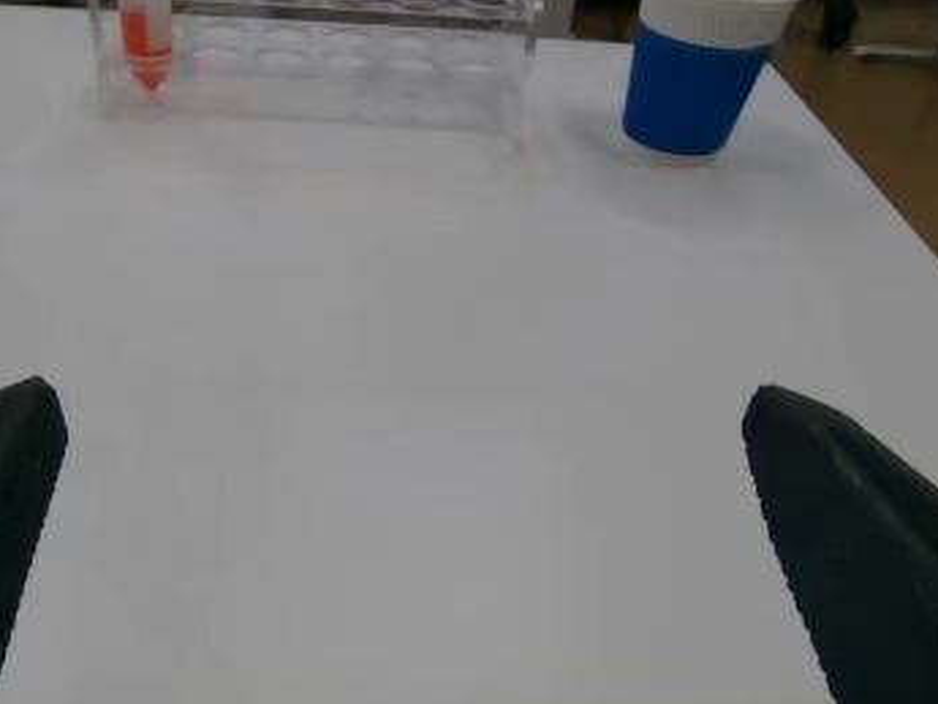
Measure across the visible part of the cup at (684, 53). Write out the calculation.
True size: about 6.6 cm
Edge pixels: (636, 46), (765, 65)
Apparent size = sqrt((765 - 636)^2 + (65 - 46)^2) = 130 px
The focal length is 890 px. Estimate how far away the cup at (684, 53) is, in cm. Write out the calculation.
Depth = focal length * true size / apparent size = 890 * 6.6 / 130 = 45.2 cm
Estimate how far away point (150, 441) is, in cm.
31.7
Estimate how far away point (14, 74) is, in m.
0.540
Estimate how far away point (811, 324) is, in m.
0.392
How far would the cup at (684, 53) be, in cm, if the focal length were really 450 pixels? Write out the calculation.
Depth = focal length * true size / apparent size = 450 * 6.6 / 130 = 22.8 cm
